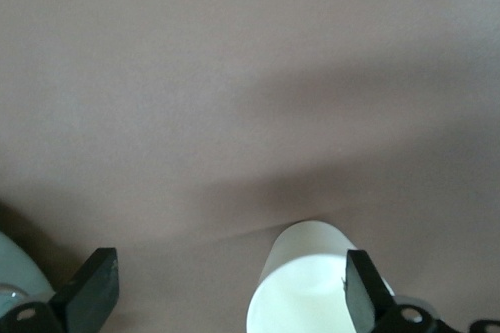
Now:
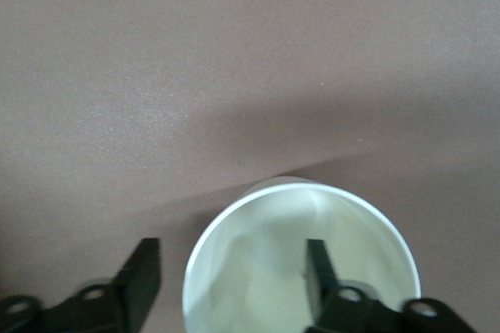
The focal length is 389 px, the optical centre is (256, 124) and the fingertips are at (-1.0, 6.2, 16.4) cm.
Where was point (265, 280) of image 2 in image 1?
[304, 295]
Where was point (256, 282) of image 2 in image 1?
[296, 300]
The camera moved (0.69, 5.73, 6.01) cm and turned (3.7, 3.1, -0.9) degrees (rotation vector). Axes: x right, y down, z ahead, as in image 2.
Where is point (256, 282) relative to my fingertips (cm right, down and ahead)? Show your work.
In image 1: (296, 300)
Lens distortion: small
Corrected for the turn = (296, 300) rotated by (-3.7, -3.1, 0.9) degrees = (273, 331)
Parallax in y = 331 − 282 = 49 px
Pixels from centre = 331 − 124 = 207 px
Depth = (focal length × move down − pixels from centre × move ahead) / parallax = (389 × 5.73 − 207 × 6.01) / 49 = (2228.97 − 1244.07) / 49 = 984.9 / 49 = 20.1 cm
Right of the camera = (x − centre x) × depth / focal length = (256 − 256) × 20.1 / 389 = 0.0 cm
Down from the camera = (y − centre y) × depth / focal length = (282 − 124) × 20.1 / 389 = 8.2 cm
Offset = (right, down, depth) − fingertips = (0.0, 8.2, 20.1) − (-1.0, 6.2, 16.4) = (1.0, 2.0, 3.7) cm
Between the fingers? no
